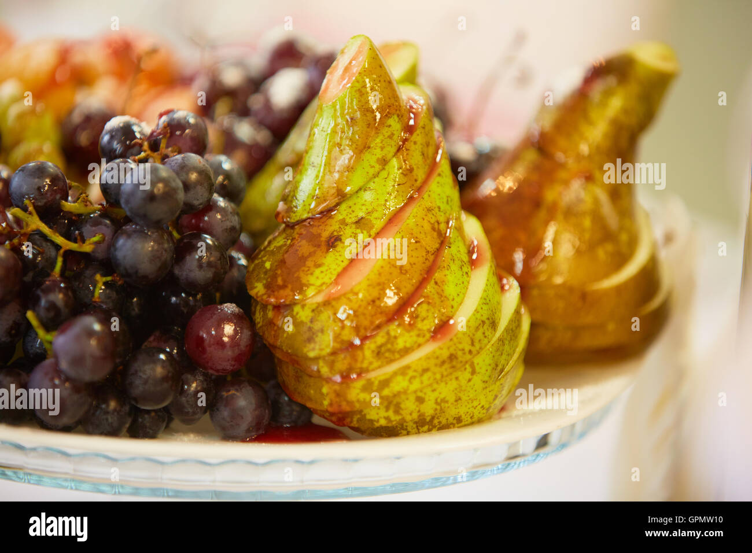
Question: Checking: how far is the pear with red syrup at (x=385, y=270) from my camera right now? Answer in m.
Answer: Approximately 0.205 m

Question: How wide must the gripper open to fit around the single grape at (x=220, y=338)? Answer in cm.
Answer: Approximately 1.9 cm

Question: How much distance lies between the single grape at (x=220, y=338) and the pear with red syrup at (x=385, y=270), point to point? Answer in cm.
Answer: Approximately 4.8 cm

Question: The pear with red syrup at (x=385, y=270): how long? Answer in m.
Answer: Approximately 0.108 m

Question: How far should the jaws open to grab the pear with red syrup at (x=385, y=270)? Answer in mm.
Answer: Approximately 65 mm

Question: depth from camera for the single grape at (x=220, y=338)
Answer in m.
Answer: Approximately 0.208 m

